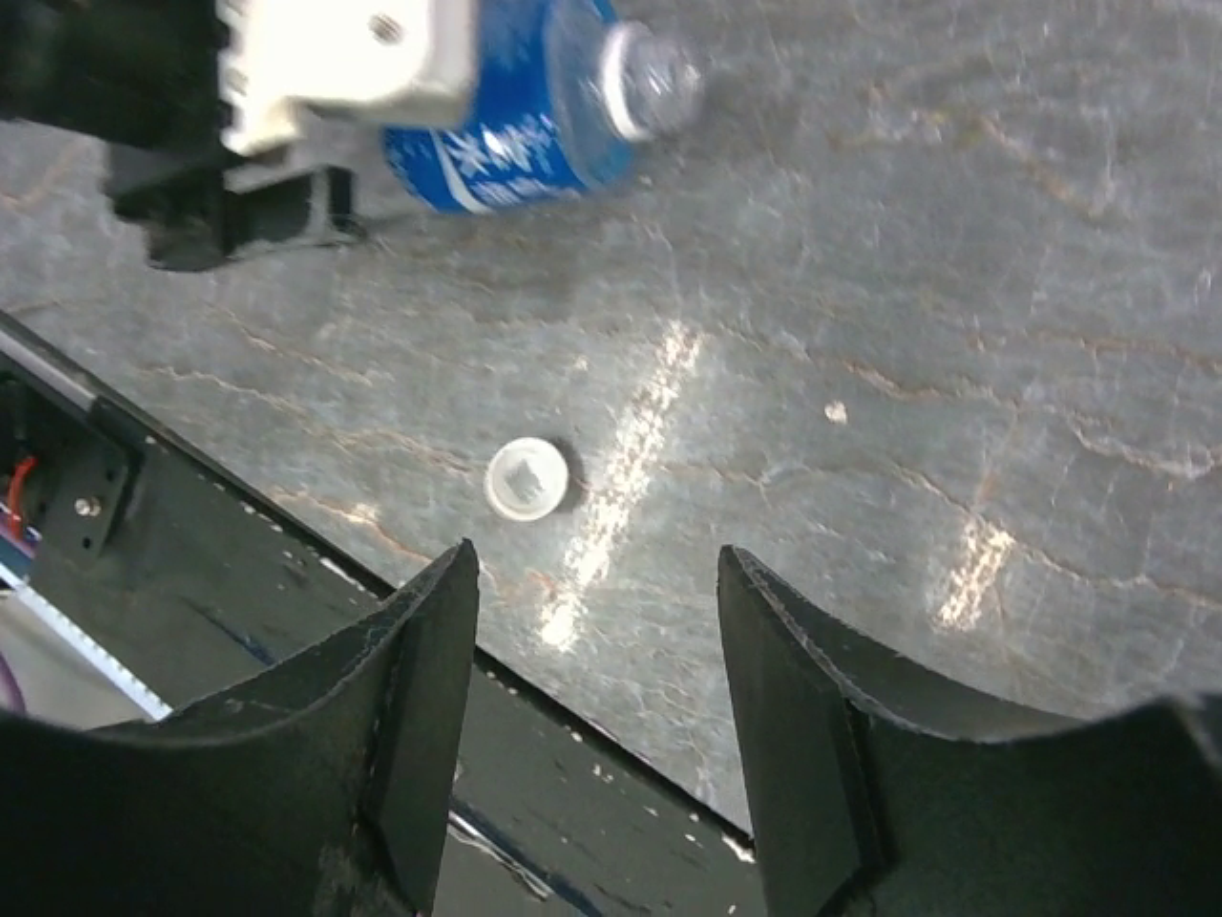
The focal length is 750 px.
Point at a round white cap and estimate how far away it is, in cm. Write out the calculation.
Pixel: (527, 472)
Opposite edges: (526, 438), (526, 520)
Size in pixels = 520 - 438 = 82 px
Real size ≈ 3.3 cm
Distance = focal length × real size / size in pixels = 750 × 3.3 / 82 = 30.2 cm
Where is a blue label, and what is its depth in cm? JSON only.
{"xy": [503, 161], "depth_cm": 22.9}
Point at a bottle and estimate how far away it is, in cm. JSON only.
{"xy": [579, 85], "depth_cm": 21.5}
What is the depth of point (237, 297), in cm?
35.9
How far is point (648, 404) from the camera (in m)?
0.28
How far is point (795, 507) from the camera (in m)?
0.26
